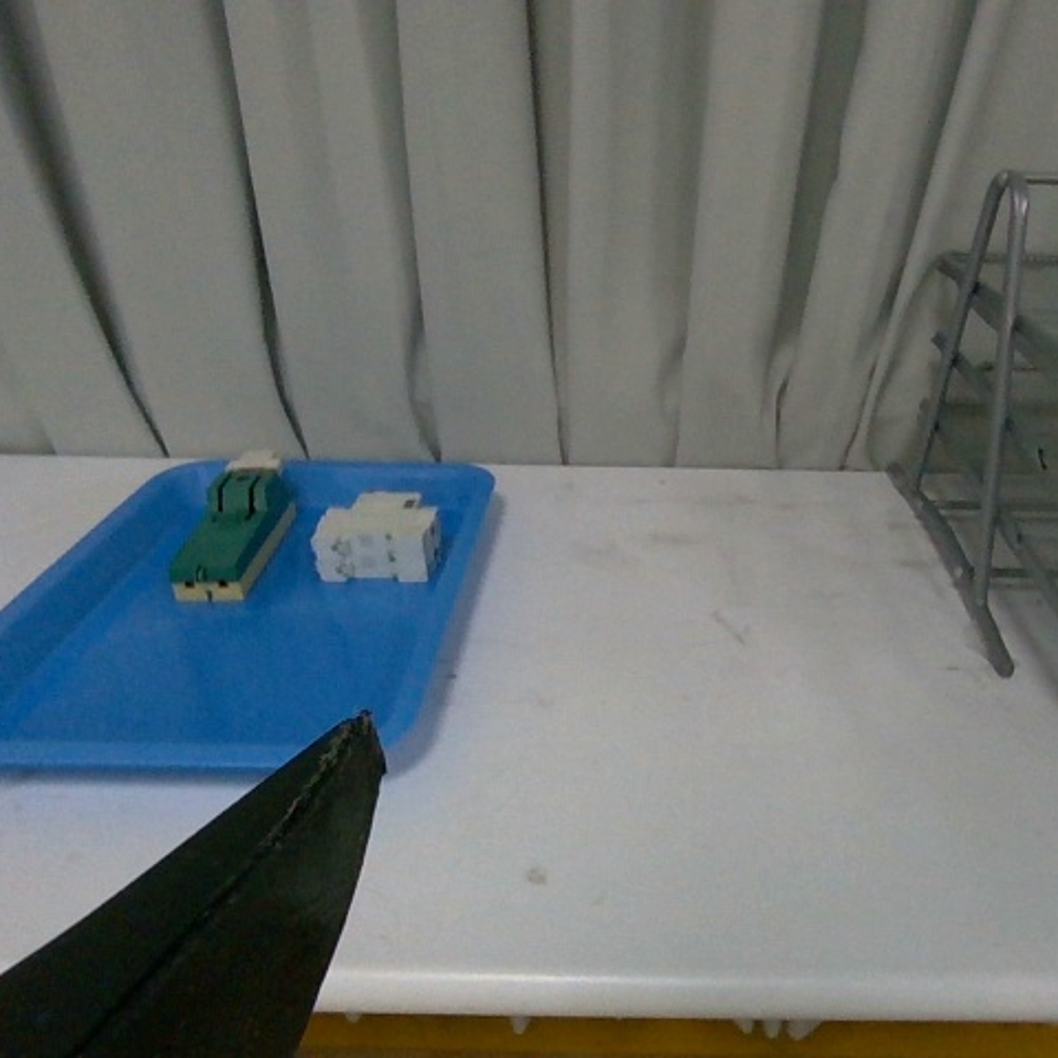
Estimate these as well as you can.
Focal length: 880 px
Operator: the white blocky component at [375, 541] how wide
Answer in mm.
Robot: Around 83mm.
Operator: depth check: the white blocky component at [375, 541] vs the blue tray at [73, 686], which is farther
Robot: The white blocky component.
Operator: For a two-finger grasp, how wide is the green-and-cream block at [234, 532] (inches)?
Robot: Around 2.1in.
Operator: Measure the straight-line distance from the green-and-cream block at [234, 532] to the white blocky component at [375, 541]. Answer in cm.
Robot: Around 9.8cm.
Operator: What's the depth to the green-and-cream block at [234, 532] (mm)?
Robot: Around 588mm.
